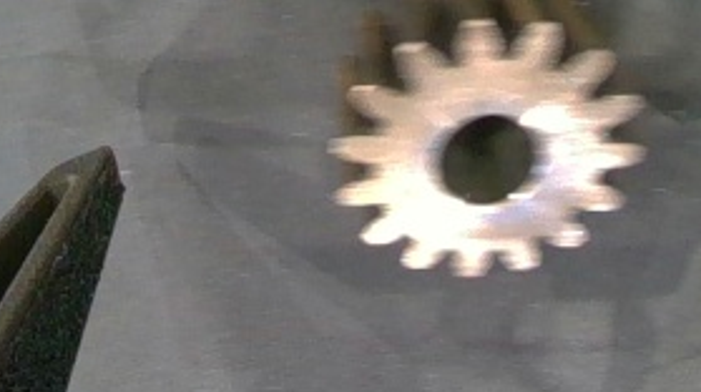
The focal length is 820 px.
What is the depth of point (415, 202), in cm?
11.8
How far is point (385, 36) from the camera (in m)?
0.12
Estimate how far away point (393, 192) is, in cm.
11.6
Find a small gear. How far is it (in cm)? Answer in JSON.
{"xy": [503, 99], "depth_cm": 10.9}
